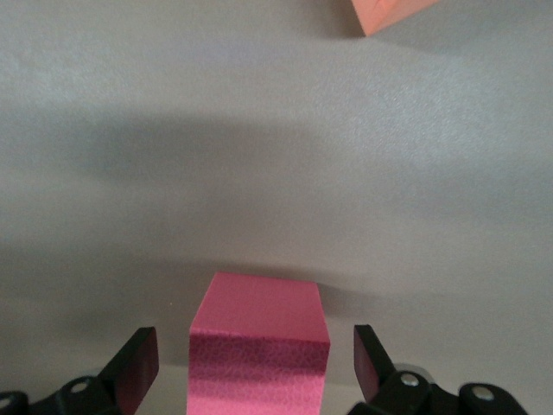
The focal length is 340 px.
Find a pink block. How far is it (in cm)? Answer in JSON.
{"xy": [260, 341], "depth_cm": 13.8}
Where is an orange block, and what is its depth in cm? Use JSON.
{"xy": [377, 15], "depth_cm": 13.5}
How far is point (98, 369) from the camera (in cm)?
20.9
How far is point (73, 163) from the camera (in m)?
0.183
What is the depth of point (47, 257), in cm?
19.6
